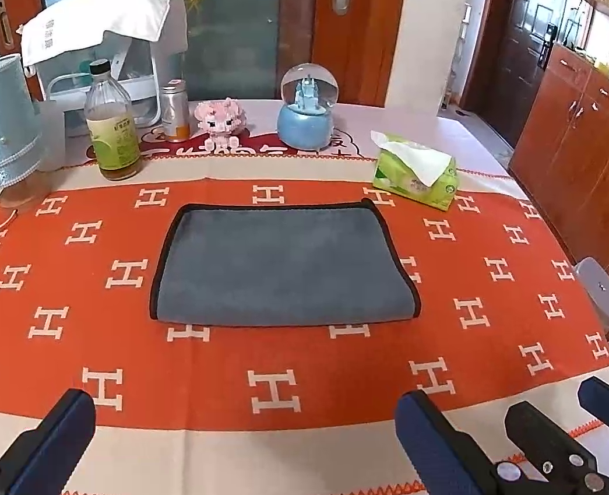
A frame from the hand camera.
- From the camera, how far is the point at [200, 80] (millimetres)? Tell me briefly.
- Estimated at 791 millimetres.
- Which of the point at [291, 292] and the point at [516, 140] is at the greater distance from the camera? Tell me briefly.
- That's the point at [516, 140].
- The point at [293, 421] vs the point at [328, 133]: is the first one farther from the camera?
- No.
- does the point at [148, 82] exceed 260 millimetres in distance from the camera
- Yes.
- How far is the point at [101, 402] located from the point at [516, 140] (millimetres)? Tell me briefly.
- Best guess: 3248 millimetres.
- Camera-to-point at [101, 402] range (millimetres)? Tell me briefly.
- Roughly 283 millimetres from the viewpoint.
